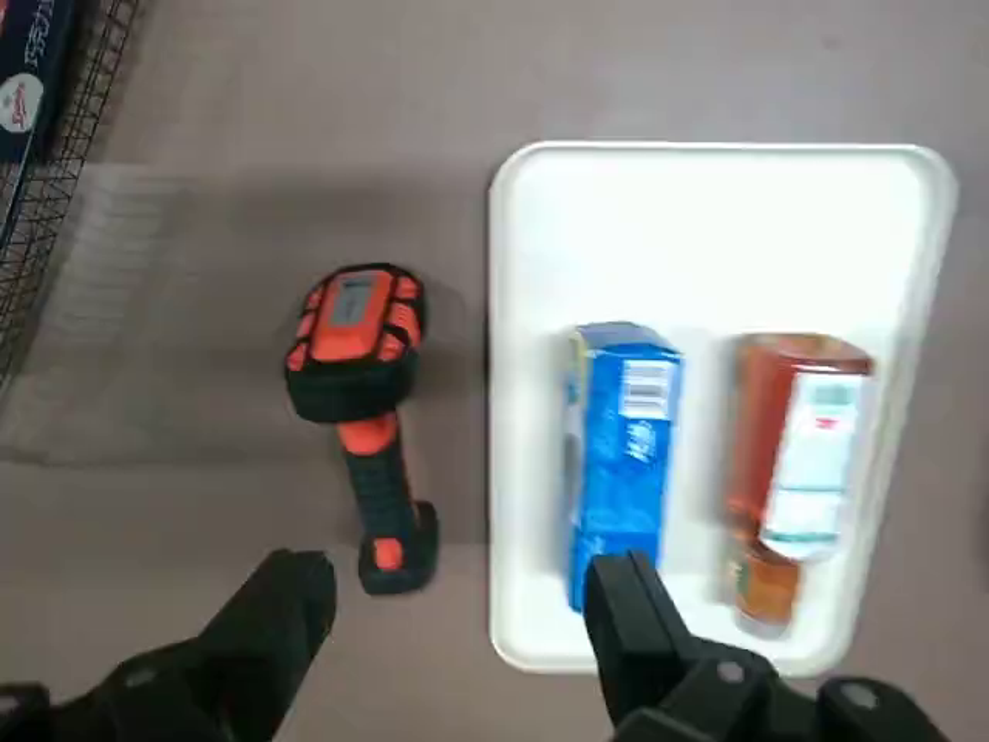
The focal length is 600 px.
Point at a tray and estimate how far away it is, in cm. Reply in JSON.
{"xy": [697, 232], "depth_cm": 35.9}
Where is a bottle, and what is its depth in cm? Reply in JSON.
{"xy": [795, 466], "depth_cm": 34.1}
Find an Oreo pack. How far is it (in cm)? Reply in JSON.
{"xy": [620, 450], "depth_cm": 34.5}
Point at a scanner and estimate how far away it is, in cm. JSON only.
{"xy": [362, 407], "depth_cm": 30.1}
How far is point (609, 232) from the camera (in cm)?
36.0
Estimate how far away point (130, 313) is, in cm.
38.5
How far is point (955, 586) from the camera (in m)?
0.437
